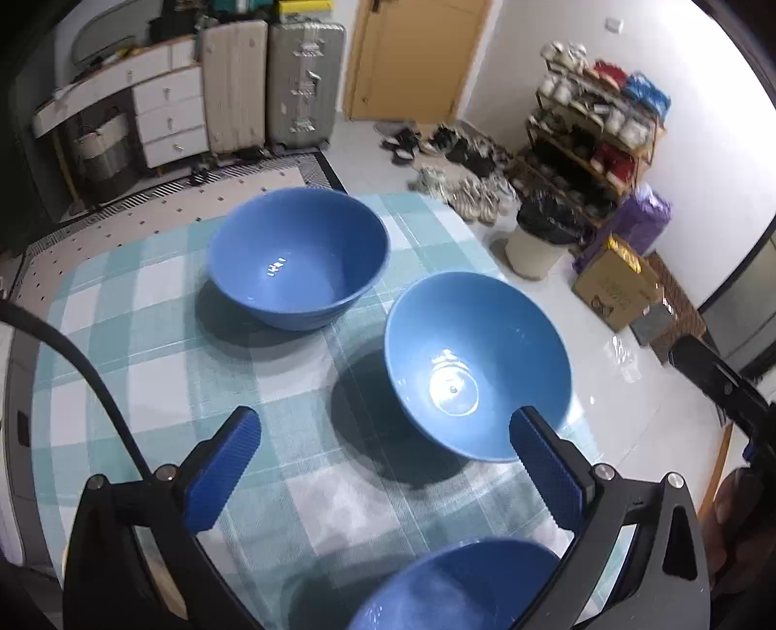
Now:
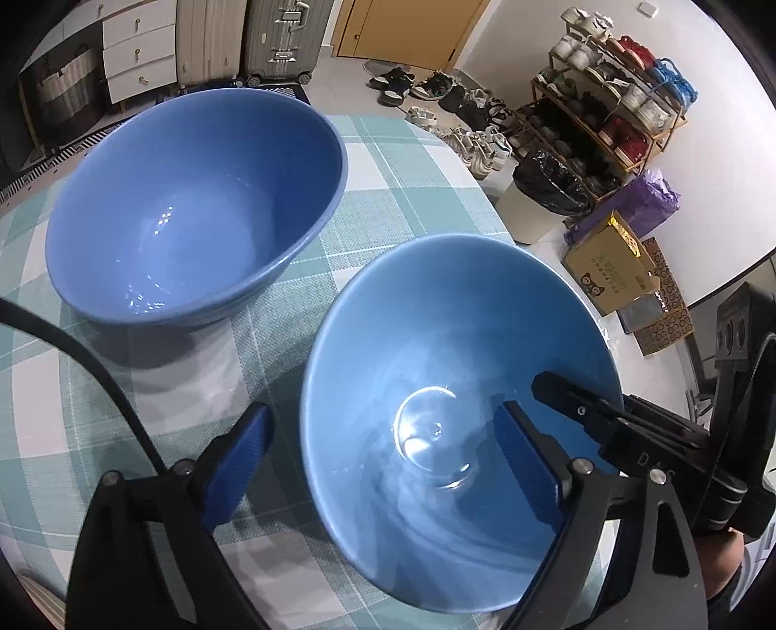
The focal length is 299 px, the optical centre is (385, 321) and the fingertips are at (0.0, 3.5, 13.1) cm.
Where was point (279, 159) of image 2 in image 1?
[344, 235]
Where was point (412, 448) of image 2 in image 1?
[440, 399]
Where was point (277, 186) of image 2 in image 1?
[341, 252]
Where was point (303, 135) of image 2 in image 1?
[355, 220]
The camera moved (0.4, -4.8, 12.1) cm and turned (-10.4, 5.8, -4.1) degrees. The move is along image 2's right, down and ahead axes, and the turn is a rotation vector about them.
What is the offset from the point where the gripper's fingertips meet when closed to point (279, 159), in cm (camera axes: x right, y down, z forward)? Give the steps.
In image 1: (344, 235)
Lens distortion: too large to triangulate
Depth by eye ~ 16.6 cm
Right of the camera ~ -6.9 cm
Down from the camera ~ -10.6 cm
From the fingertips = (right, down, depth) - fingertips = (-6.9, -10.6, 16.6) - (0.0, 3.5, 13.1) = (-6.9, -14.1, 3.5) cm
If I closed now, would that point be between the fingertips? no
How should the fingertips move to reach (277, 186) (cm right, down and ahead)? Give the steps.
In image 1: (341, 252)
Lens distortion: too large to triangulate
Depth by eye ~ 17.8 cm
Right of the camera ~ -7.3 cm
Down from the camera ~ -9.1 cm
From the fingertips = (right, down, depth) - fingertips = (-7.3, -9.1, 17.8) - (0.0, 3.5, 13.1) = (-7.3, -12.6, 4.7) cm
If I closed now, would that point be between the fingertips? no
